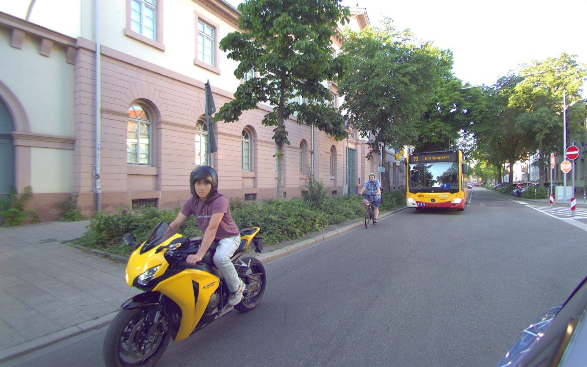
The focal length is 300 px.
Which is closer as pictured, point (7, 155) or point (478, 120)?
point (7, 155)

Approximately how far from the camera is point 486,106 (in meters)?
28.1

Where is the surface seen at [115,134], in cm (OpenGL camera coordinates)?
(-594, 149, -1038)

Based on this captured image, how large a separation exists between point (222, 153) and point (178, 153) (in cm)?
254

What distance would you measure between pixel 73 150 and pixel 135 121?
245 centimetres

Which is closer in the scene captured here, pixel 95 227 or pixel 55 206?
pixel 95 227

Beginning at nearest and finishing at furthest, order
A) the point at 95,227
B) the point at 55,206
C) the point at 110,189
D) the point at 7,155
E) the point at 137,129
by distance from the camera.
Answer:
the point at 95,227
the point at 7,155
the point at 55,206
the point at 110,189
the point at 137,129

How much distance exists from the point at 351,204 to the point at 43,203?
1076 centimetres

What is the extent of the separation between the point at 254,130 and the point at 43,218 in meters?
10.4

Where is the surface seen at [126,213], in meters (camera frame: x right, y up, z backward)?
(-4.01, -0.79, -7.47)

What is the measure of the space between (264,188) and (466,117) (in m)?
23.1

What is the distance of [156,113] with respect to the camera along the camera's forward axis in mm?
11956

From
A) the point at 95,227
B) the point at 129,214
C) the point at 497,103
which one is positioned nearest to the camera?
the point at 95,227

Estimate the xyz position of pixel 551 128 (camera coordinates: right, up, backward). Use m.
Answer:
(21.12, 4.00, -24.52)

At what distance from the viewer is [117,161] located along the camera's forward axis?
1045cm

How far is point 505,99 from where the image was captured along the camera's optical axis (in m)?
28.3

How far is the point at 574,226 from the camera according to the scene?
951 cm

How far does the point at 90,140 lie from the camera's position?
382 inches

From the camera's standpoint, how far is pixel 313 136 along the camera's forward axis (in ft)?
74.3

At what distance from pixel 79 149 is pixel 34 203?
192 cm

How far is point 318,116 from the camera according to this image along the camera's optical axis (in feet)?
29.8

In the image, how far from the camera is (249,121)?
54.1ft
